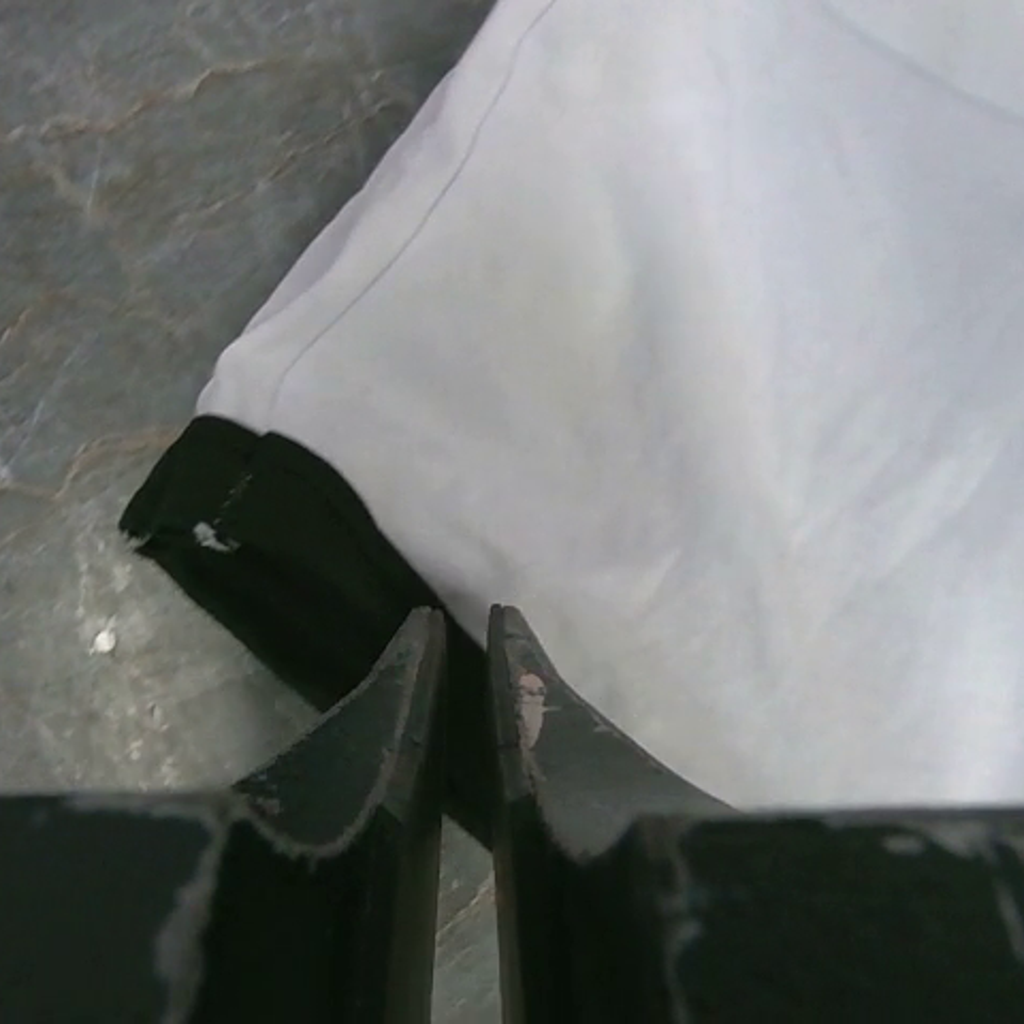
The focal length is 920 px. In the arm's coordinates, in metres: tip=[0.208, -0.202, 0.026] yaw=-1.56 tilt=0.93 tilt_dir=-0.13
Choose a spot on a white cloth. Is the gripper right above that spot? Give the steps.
White cloth: pixel (773, 342)
Going straight down, the gripper lands at: (451, 623)
Gap right in the image ~ 0.060 m
Gap up in the image ~ 0.050 m
Image right, in the arm's axes = (cos(yaw), sin(yaw)) = (cos(-1.56), sin(-1.56)) = (0.011, -1.000)
Image up, in the arm's axes = (-sin(yaw), cos(yaw)) = (1.000, 0.011)
Move = gap right * image right + gap up * image up = 0.060 * (0.011, -1.000) + 0.050 * (1.000, 0.011) = (0.051, -0.059) m
Target = tip + move = (0.208, -0.202) + (0.051, -0.059) = (0.259, -0.261) m
Length of the move = sqrt(0.051**2 + (-0.059)**2) = 0.078 m
Lined up (within 0.02 m)? 0.078 >= 0.02, so no
